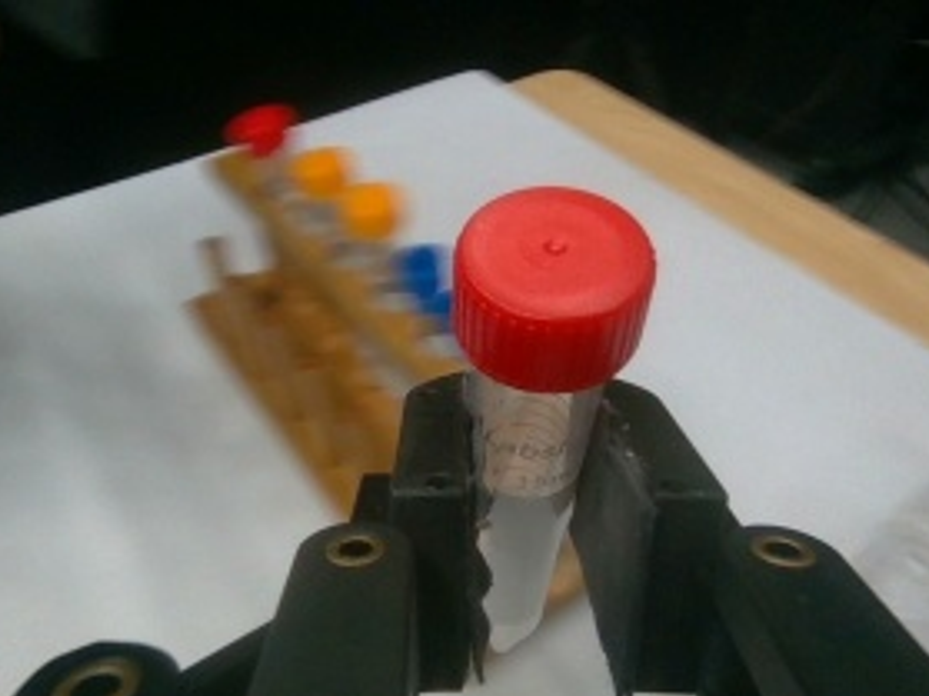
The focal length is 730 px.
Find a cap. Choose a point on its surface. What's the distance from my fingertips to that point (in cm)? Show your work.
Where the fingertips would meet: at (512, 440), depth: about 11.2 cm
Cap: at (557, 261), depth: about 6.0 cm
Forward = object depth - fingertip depth = 6.0 - 11.2 = -5.2 cm
Right of the fingertips: about 0.0 cm
Down from the fingertips: about -1.8 cm
Distance = sqrt(forward^2 + right^2 + down^2) = sqrt((-5.2)^2 + 0.0^2 + (-1.8)^2) = 5.5 cm
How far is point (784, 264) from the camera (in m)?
0.419
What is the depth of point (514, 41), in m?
1.501
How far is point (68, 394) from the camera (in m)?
0.355
